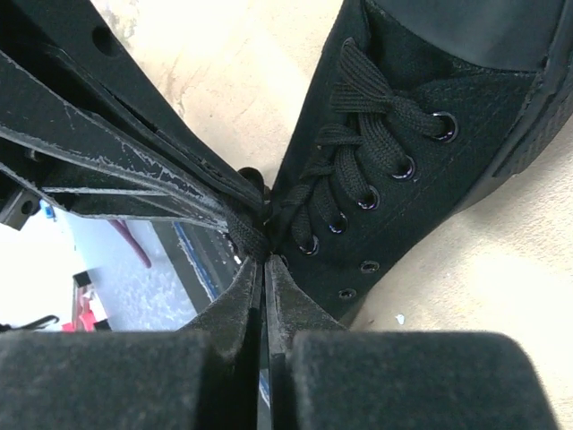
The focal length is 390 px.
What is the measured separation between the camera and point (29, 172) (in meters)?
0.129

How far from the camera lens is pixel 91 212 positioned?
156 mm

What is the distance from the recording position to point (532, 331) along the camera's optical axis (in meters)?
0.154

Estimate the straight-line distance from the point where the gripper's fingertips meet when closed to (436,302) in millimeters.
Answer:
88

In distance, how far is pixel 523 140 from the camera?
0.366 feet

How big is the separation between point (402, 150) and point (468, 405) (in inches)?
4.00

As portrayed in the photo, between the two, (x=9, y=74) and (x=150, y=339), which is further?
(x=9, y=74)

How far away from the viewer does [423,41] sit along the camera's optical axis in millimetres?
115

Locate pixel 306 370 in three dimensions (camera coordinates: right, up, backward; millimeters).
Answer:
(2, -13, -33)

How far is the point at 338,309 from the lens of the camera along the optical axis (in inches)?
6.73

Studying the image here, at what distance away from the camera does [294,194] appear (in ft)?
0.515

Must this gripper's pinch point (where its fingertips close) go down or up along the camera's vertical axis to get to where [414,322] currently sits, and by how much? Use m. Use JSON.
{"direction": "down", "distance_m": 0.036}

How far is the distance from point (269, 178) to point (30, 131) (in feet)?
0.535

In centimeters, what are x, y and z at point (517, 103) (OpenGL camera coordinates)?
(6.0, 2.9, -10.4)

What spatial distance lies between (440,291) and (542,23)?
0.117 meters

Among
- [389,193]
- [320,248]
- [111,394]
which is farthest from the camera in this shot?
[320,248]

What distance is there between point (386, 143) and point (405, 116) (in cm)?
1.0

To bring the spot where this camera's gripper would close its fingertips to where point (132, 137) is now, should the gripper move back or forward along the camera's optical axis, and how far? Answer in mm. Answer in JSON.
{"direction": "back", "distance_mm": 26}

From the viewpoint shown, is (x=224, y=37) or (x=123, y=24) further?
(x=123, y=24)

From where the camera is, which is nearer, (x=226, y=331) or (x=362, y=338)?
(x=362, y=338)

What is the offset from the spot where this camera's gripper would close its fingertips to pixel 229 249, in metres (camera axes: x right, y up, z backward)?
(-0.037, -0.010, -0.162)

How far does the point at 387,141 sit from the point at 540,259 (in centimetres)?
7.5

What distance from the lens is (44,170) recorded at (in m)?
0.135

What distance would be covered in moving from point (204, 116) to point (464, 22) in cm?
22.0

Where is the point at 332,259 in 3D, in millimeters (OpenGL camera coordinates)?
(17, -17, -150)

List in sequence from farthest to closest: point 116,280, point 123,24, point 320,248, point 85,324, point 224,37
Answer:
1. point 85,324
2. point 116,280
3. point 123,24
4. point 224,37
5. point 320,248

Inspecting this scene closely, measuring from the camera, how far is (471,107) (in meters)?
0.109
